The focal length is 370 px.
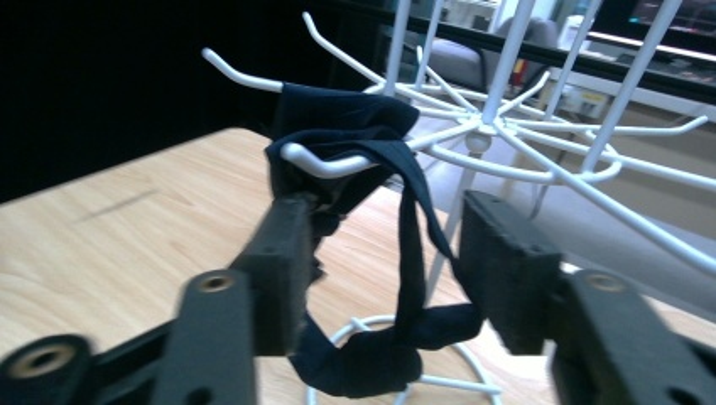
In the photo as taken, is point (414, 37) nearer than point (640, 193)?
No

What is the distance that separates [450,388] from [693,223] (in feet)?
4.779

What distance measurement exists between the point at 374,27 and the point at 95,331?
125.1 centimetres

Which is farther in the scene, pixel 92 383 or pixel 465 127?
pixel 465 127

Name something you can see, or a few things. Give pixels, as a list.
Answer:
- lower-tier hook (326, 162)
- bow tie (338, 115)

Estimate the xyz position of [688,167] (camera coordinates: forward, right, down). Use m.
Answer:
(1.181, 1.072, -0.111)

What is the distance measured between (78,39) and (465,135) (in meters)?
1.107

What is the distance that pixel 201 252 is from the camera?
0.345 m

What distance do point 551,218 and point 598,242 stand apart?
0.229m

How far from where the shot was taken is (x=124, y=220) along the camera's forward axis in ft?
1.202

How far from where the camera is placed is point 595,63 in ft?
2.903

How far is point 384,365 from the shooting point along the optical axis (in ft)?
0.347

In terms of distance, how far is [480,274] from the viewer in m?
0.089

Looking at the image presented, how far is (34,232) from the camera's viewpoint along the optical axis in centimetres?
33.5

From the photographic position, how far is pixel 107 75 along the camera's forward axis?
0.979 metres

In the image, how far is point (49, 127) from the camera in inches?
36.09

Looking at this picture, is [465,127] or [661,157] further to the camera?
[661,157]

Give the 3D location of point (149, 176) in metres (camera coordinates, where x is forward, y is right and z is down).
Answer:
(0.438, -0.249, -0.031)
